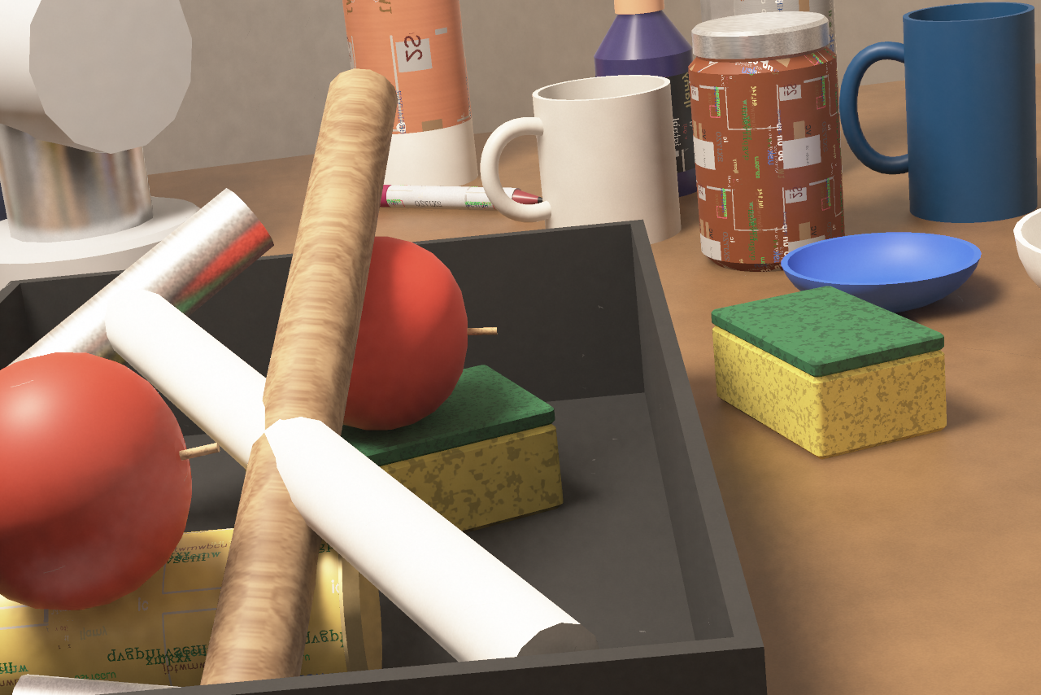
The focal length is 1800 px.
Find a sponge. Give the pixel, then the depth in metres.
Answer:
(830,370), 0.654 metres

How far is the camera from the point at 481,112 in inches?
176.18

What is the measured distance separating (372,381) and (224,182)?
0.72 metres

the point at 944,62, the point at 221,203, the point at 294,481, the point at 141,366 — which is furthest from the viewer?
the point at 944,62

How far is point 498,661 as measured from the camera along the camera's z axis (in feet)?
1.23

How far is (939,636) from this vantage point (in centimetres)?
52.4

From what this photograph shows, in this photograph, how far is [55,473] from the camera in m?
0.44

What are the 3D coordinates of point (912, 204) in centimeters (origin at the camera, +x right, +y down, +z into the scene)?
(21.6, -7.9, 99.4)

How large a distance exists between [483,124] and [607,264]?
12.433 ft

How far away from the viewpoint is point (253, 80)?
14.411ft

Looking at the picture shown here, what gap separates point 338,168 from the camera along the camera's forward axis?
59.0cm

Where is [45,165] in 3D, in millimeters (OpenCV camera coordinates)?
(-256, -98, 975)

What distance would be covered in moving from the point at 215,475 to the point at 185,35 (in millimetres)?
368

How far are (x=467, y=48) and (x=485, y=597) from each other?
4115 mm

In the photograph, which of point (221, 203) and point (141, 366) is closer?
point (141, 366)

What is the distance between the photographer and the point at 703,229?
0.93 m

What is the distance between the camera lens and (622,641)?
1.754ft

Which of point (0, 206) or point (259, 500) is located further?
point (0, 206)
